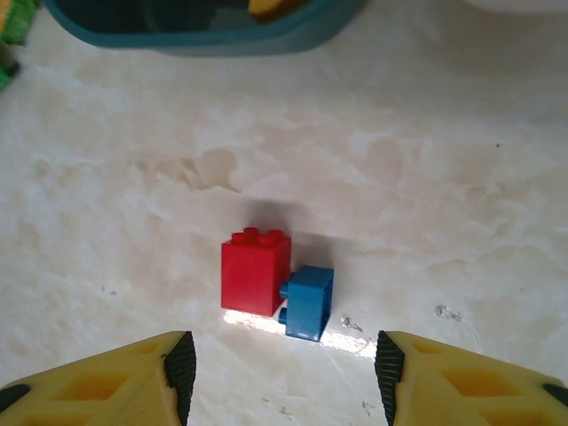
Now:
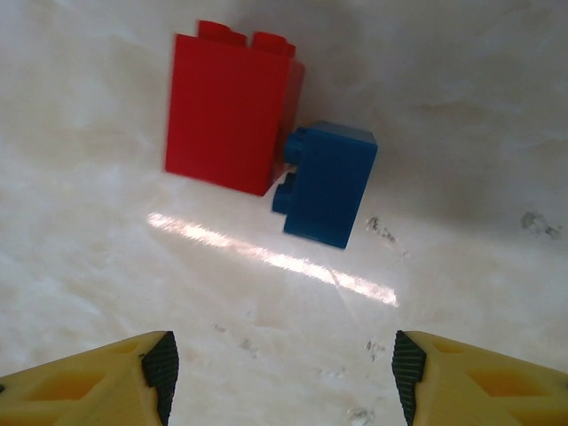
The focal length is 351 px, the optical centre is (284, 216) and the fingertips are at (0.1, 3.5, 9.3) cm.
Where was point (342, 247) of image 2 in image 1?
[317, 341]
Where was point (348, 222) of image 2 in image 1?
[321, 326]
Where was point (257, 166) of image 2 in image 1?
[266, 301]
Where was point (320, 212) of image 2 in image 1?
[302, 323]
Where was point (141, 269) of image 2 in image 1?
[212, 362]
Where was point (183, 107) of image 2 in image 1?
[228, 277]
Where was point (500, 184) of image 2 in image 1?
[414, 290]
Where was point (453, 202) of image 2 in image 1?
[390, 304]
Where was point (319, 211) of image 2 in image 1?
[302, 323]
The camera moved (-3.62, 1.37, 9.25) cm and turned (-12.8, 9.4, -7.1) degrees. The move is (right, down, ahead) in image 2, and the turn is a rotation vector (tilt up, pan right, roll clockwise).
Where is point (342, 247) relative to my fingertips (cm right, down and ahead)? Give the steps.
Match in image 1: (317, 341)
Lens distortion: small
Without the rotation = (317, 341) rotated by (12.8, -9.4, 7.1) degrees = (249, 257)
Disparity in x = 249 - 342 = -93 px
Pixels from centre = 249 - 284 = -35 px
Depth = (focal length * move right - pixels from centre * move ahead) / disparity = (351 * (-3.62) - (-35) * 9.25) / (-93) = (-1270.62 - (-323.75)) / (-93) = -946.87 / (-93) = 10.2 cm
Right of the camera = (x - centre x) * depth / focal length = (342 - 284) * 10.2 / 351 = 1.7 cm
Down from the camera = (y - centre y) * depth / focal length = (247 - 216) * 10.2 / 351 = 0.9 cm
From the fingertips = (right, down, depth) - fingertips = (1.7, 0.9, 10.2) - (0.1, 3.5, 9.3) = (1.6, -2.6, 0.9) cm
Between the fingers? no
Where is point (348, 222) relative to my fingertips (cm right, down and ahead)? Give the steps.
Match in image 1: (321, 326)
Lens distortion: small
Without the rotation = (321, 326) rotated by (12.8, -9.4, 7.1) degrees = (254, 244)
Disparity in x = 254 - 348 = -94 px
Pixels from centre = 254 - 284 = -30 px
Depth = (focal length * move right - pixels from centre * move ahead) / disparity = (351 * (-3.62) - (-30) * 9.25) / (-94) = (-1270.62 - (-277.5)) / (-94) = -993.12 / (-94) = 10.6 cm
Right of the camera = (x - centre x) * depth / focal length = (348 - 284) * 10.6 / 351 = 1.9 cm
Down from the camera = (y - centre y) * depth / focal length = (222 - 216) * 10.6 / 351 = 0.2 cm
From the fingertips = (right, down, depth) - fingertips = (1.9, 0.2, 10.6) - (0.1, 3.5, 9.3) = (1.8, -3.3, 1.3) cm
Between the fingers? no
